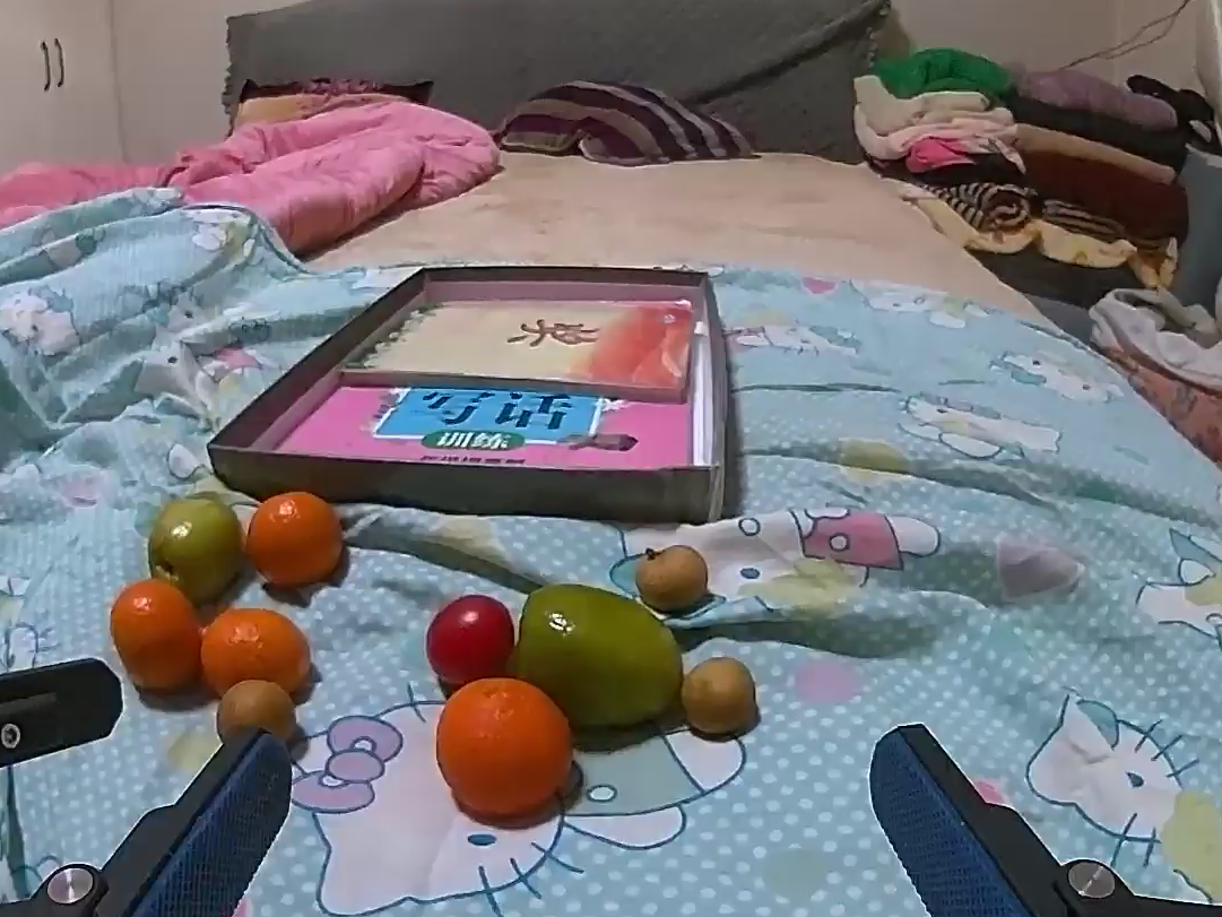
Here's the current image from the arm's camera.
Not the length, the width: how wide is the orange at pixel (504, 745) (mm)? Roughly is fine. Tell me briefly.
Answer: Measured across, the orange at pixel (504, 745) comes to 37 millimetres.
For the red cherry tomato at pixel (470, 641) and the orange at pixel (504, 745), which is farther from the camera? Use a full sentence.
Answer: Ranking the red cherry tomato at pixel (470, 641) and the orange at pixel (504, 745) by depth, the farther comes out as the red cherry tomato.
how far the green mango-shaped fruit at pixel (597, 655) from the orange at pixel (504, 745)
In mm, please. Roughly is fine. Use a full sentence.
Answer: The segment joining the green mango-shaped fruit at pixel (597, 655) and the orange at pixel (504, 745) has a length of 39 millimetres.
